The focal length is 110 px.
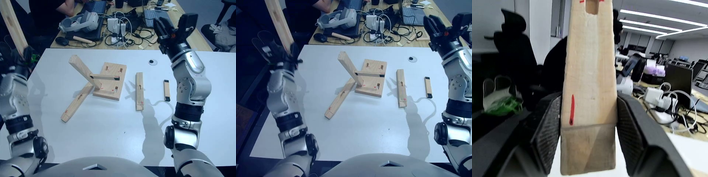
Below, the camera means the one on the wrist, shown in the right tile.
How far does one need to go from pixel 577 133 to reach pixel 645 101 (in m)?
0.607

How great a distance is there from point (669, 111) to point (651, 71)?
0.684 m

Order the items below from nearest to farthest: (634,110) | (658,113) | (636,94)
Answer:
(634,110) < (658,113) < (636,94)

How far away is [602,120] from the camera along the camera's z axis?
77 mm

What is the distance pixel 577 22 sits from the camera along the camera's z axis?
9.0 cm

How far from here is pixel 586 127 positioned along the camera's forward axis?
75mm

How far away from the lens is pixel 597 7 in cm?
9.5

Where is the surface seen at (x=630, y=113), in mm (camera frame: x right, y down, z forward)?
(23, 12, 61)

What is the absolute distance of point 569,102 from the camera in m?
0.076

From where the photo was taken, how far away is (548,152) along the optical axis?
0.061 m

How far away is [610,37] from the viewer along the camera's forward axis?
3.56 inches

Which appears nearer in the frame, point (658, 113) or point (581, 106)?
point (581, 106)

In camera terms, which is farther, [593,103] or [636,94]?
[636,94]

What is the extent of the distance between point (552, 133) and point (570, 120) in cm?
1.4

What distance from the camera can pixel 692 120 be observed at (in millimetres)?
559

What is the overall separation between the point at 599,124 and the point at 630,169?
0.097 ft

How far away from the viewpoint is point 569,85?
0.079 metres

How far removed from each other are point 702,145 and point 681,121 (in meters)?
0.103

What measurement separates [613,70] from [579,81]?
0.028 meters

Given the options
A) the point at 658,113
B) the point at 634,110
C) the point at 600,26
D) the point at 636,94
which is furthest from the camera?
the point at 636,94

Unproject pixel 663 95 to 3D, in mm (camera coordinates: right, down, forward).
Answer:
(395, 24, 592)

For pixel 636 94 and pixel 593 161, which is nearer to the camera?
pixel 593 161

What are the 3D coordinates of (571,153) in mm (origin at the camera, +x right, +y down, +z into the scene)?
(-12, 42, 75)
